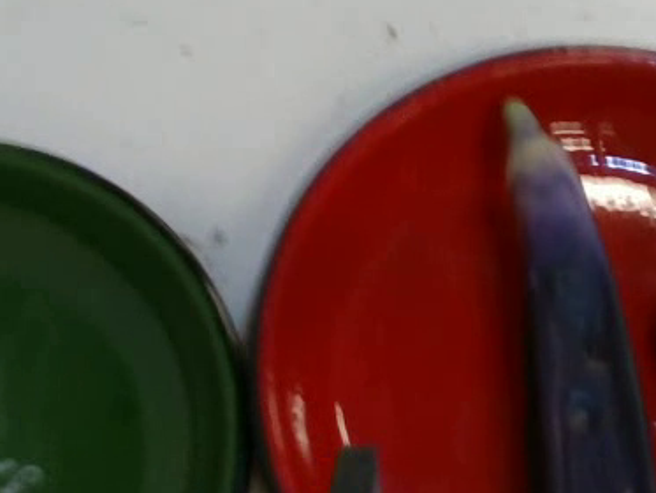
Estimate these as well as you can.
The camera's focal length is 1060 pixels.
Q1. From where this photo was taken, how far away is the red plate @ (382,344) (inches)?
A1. around 15.1 inches

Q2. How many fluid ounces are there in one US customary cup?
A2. 8 fluid ounces

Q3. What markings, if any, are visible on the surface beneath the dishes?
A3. The surface bears a few small, faint, dark specks.

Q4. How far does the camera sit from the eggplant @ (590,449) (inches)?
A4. around 13.2 inches

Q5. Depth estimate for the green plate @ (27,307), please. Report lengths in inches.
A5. around 15.3 inches

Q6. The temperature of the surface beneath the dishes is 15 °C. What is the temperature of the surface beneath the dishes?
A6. 15 °C

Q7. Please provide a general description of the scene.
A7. A green dish and a red plate stand side by side on a white surface, each only partly in view. A long, dark purple object resembling an eggplant, with a pale green tip, rests on the red plate. A small, dark, blurred shape is also visible at the bottom edge.

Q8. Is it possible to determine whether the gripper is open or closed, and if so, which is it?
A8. It cannot be determined.

